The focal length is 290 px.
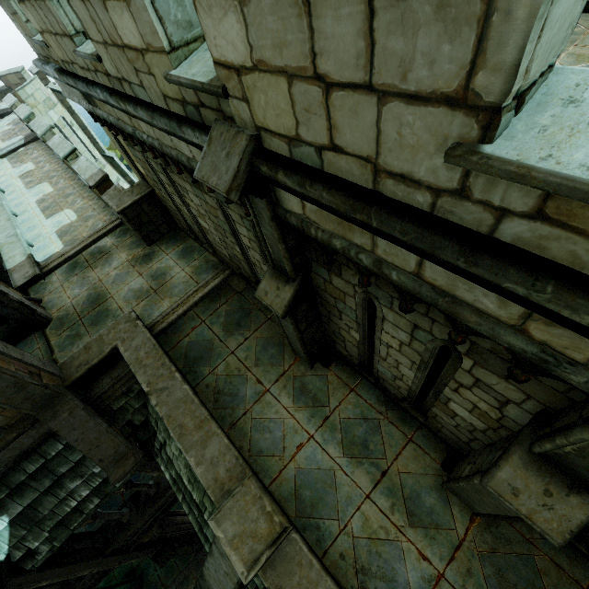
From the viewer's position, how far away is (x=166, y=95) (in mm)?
3309

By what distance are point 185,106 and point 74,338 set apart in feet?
25.0

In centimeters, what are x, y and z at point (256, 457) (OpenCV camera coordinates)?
(-72, 307, 554)

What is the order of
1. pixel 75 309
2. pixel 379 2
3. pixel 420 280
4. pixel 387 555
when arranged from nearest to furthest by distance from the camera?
1. pixel 379 2
2. pixel 420 280
3. pixel 387 555
4. pixel 75 309

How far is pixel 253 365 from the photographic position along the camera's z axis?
261 inches

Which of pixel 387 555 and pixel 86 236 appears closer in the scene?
pixel 387 555

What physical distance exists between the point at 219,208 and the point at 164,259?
4.66 meters

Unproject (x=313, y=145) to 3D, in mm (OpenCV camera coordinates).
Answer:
(135, -1062, 2104)

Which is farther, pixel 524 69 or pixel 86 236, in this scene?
pixel 86 236

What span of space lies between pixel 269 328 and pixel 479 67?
6344 millimetres

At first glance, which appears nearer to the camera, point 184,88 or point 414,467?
point 184,88

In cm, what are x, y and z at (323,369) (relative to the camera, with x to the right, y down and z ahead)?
(62, 159, 626)

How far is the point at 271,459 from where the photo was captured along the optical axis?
18.0 ft

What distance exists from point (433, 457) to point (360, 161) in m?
5.16

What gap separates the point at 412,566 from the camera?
431cm

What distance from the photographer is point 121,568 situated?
43.8ft

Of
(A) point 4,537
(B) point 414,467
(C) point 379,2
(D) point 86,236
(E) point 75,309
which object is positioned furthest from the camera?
(D) point 86,236

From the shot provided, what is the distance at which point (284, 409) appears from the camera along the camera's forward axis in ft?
19.5

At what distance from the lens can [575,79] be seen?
1.30m

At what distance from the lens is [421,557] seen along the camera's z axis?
4.35 meters

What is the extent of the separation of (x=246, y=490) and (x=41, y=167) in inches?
772

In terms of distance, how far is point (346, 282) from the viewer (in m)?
3.70

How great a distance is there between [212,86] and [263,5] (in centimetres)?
97
